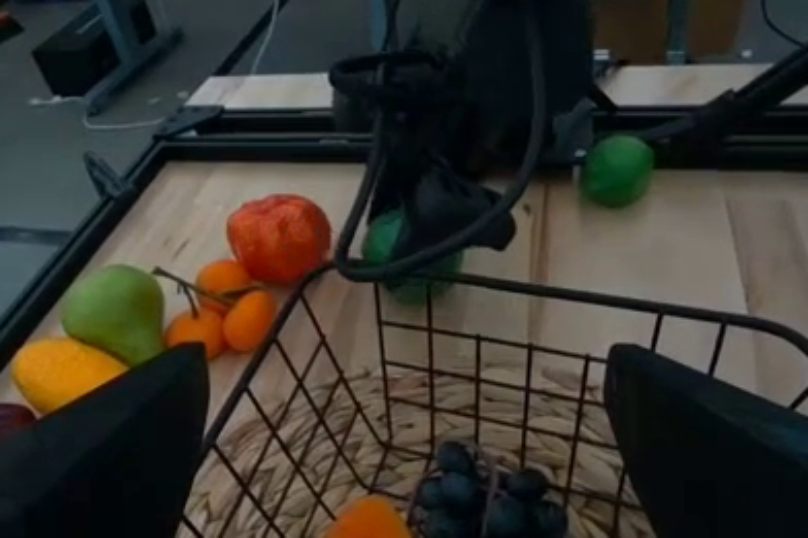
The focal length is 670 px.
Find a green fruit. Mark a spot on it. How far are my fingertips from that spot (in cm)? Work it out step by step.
Where the fingertips would meet: at (420, 380), depth: about 11.0 cm
Green fruit: at (114, 297), depth: about 45.7 cm
Ahead = object depth - fingertip depth = 45.7 - 11.0 = 34.7 cm
Right of the fingertips: about -17.8 cm
Down from the fingertips: about 0.4 cm
Straight-line distance = sqrt(ahead^2 + right^2 + down^2) = sqrt(34.7^2 + (-17.8)^2 + 0.4^2) = 39.0 cm
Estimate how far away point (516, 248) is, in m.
0.52
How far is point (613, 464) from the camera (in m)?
0.37
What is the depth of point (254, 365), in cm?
28.7
